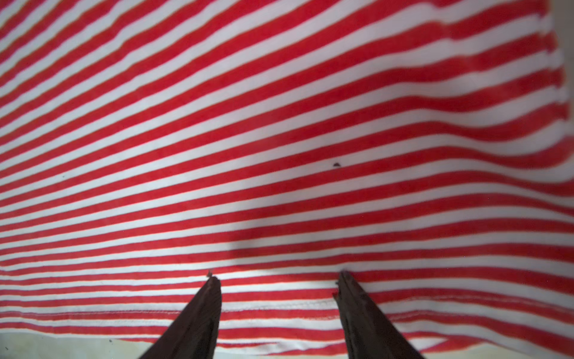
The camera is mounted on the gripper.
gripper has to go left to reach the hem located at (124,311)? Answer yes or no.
yes

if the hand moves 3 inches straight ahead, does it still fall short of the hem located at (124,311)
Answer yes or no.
no

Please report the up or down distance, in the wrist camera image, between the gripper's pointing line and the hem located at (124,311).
2.6 inches down

